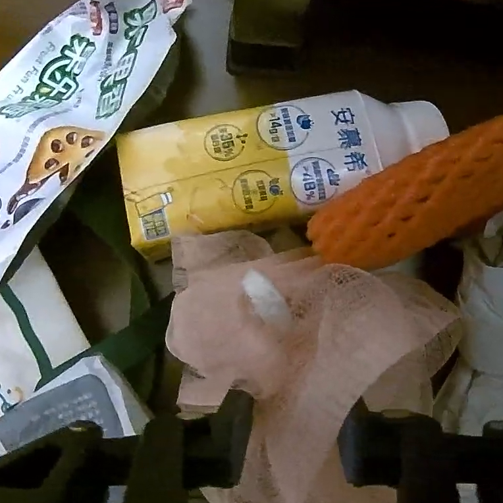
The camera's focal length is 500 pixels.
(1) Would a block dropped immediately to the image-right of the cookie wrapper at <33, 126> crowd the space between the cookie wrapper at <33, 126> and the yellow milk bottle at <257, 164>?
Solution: Yes.
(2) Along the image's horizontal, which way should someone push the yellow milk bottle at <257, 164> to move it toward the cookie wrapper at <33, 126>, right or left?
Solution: Left.
